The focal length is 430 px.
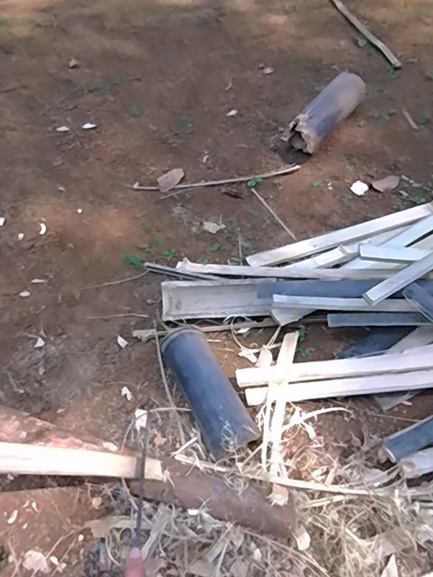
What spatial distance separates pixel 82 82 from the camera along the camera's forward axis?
151.3 cm

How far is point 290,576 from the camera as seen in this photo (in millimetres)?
634

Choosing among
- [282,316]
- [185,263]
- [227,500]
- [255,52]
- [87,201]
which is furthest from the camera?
[255,52]

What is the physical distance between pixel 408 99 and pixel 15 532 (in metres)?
1.54

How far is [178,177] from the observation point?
1173 mm

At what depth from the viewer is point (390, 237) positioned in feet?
3.32

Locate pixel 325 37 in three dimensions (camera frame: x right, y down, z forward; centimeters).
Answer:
(41.1, -94.8, 162.0)

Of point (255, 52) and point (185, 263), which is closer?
point (185, 263)

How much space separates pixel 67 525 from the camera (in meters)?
0.67

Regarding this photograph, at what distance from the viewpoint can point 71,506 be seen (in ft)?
2.23

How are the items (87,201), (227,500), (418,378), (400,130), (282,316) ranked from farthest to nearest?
(400,130) → (87,201) → (282,316) → (418,378) → (227,500)

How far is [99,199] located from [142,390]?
0.56 metres

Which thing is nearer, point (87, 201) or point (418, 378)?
point (418, 378)

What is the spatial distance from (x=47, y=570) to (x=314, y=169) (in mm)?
1084

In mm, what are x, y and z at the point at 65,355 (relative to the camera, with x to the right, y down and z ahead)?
(-298, 133, 847)

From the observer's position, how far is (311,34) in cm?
165.1

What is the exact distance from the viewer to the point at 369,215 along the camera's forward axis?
3.620 feet

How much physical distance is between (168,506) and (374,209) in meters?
0.86

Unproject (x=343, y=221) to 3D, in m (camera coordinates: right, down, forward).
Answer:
(0.320, -0.168, 1.084)

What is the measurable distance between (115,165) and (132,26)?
2.813ft

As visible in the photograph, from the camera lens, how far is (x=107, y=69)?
1.54 m

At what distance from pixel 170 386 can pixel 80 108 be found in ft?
3.41

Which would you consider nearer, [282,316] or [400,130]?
[282,316]
